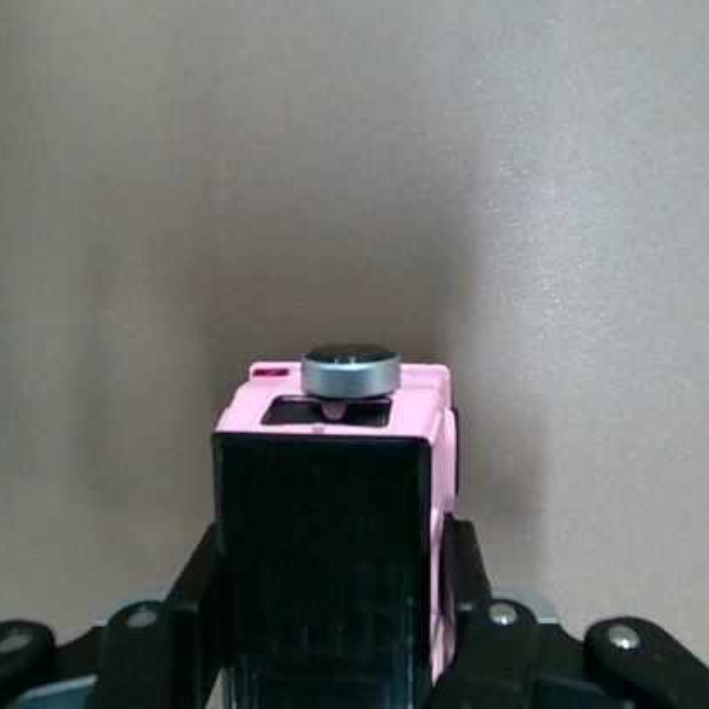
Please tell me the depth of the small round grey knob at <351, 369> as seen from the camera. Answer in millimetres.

Roughly 129 mm.

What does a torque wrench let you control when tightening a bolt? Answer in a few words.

How much torque is applied

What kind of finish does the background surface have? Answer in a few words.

Fine-grained with a slight sheen

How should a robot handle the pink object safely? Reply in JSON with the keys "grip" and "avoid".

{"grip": "hold it gently but firmly by its two opposite sides", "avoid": "pressing on the round part on top or scratching the dark glossy panel"}

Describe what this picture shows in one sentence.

A black gripper holds a pink, boxy object with a dark glossy panel and a round silver part on top, in front of a plain grey-beige surface.

